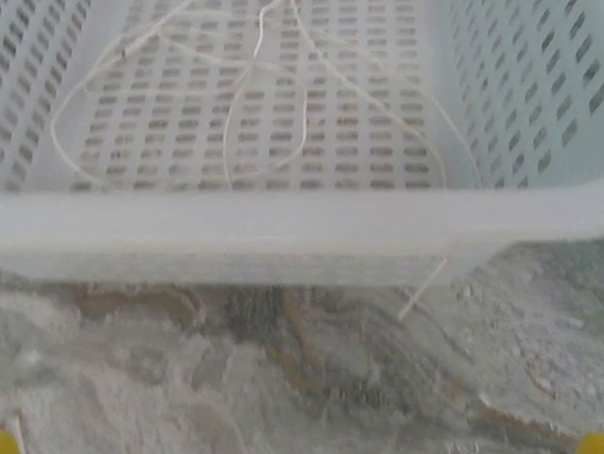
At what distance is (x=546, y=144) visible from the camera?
0.18 m

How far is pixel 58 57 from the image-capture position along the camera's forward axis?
29.0 centimetres

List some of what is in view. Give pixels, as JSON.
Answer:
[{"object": "pale thin cable", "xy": [254, 58]}]

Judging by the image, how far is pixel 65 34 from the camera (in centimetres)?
29.8

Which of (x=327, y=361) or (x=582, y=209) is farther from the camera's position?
(x=327, y=361)

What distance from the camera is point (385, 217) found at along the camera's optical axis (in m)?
0.12

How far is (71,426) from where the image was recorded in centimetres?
20.6

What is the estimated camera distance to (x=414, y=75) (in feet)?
0.95

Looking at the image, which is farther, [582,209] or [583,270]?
[583,270]

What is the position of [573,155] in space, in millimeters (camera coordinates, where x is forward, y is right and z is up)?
(163, 79, 21)

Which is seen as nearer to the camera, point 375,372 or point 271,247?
point 271,247

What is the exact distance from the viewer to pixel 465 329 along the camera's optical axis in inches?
8.58

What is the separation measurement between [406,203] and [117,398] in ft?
0.48

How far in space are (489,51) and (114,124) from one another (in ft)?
0.60

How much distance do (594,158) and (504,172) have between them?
55 millimetres

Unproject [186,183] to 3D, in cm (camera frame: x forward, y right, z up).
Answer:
(26.0, -5.4, 2.0)

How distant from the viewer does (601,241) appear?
0.23 meters

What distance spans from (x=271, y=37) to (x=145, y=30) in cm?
7.5
